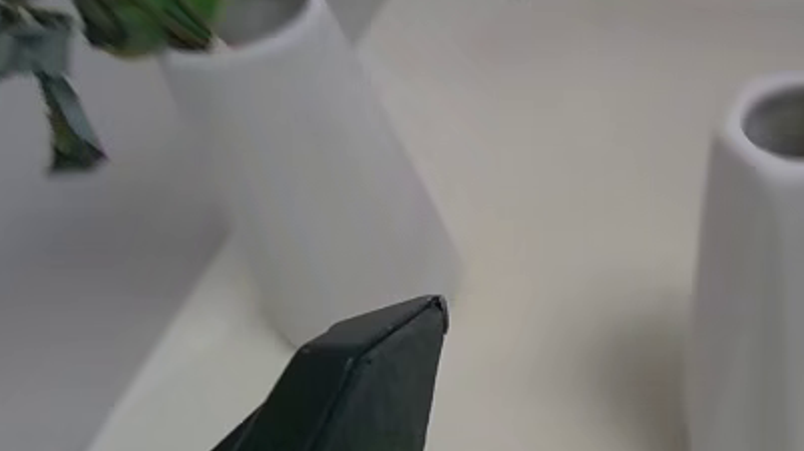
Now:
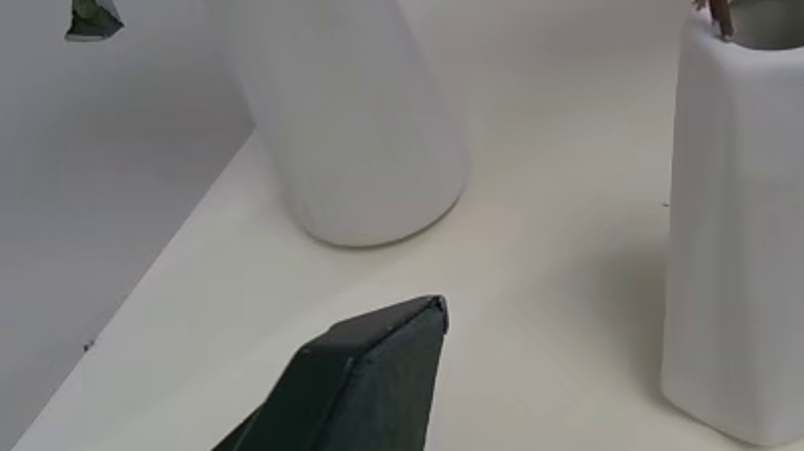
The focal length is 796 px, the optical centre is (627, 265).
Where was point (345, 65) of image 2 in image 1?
[334, 177]
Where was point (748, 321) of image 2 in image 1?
[782, 424]
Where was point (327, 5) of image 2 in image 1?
[315, 118]
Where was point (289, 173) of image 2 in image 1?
[275, 289]
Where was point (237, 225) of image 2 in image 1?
[217, 343]
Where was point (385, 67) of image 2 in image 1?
[375, 175]
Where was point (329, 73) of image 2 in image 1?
[318, 186]
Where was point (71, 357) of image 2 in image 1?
out of view
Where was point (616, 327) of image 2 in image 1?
[629, 428]
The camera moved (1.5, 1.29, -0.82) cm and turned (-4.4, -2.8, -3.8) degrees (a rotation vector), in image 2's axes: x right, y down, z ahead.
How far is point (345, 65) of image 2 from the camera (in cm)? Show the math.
In image 1: (334, 177)
Lens distortion: small
With the camera's turn undone = (334, 177) rotated by (4.4, 2.8, 3.8) degrees = (383, 99)
Parallax in x = 383 - 345 = 38 px
Pixels from centre = 383 - 627 = -244 px
Depth = (focal length * move right - pixels from centre * move ahead) / parallax = (796 * 1.5 - (-244) * (-0.82)) / 38 = (1194 - 200.08) / 38 = 993.92 / 38 = 26.2 cm
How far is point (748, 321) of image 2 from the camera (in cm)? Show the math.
In image 1: (782, 424)
Lens distortion: small
With the camera's turn undone = (782, 424) rotated by (4.4, 2.8, 3.8) degrees = (812, 374)
Parallax in x = 812 - 748 = 64 px
Pixels from centre = 812 - 627 = 185 px
Depth = (focal length * move right - pixels from centre * move ahead) / parallax = (796 * 1.5 - 185 * (-0.82)) / 64 = (1194 - (-151.7)) / 64 = 1345.7 / 64 = 21.0 cm
